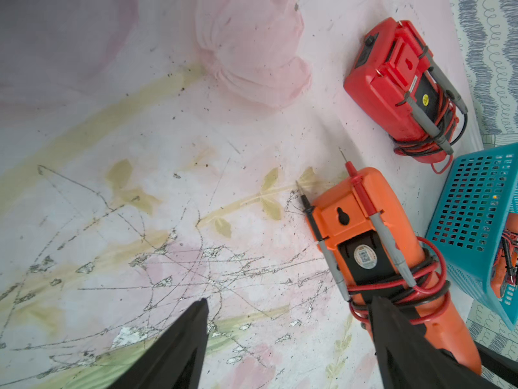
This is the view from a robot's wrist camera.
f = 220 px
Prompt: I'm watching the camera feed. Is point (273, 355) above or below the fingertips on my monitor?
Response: Below

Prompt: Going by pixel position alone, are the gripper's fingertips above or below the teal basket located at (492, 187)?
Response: Below

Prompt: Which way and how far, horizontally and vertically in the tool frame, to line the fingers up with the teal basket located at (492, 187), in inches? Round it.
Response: Right by 13 inches, down by 3 inches

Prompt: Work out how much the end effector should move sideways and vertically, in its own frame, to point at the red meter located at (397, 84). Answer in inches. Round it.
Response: Right by 4 inches, up by 3 inches

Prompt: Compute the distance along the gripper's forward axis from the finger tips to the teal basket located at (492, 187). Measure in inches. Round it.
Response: 10 inches

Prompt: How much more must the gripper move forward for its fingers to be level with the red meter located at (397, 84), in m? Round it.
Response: 0.18 meters

